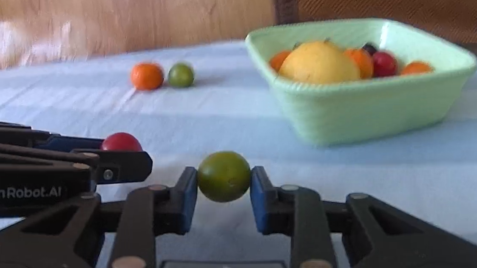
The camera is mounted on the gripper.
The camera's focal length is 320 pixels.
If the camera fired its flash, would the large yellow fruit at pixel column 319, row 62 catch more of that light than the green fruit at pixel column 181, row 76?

yes

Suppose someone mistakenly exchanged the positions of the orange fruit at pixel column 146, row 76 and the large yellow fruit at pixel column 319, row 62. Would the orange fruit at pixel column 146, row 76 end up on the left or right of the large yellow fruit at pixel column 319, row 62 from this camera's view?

right

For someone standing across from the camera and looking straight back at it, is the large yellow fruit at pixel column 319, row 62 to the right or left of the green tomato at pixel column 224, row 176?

left

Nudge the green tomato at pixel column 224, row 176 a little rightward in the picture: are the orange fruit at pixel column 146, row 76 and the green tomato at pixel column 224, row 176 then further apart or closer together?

further apart

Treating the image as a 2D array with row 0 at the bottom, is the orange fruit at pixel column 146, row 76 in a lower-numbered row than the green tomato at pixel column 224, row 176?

no

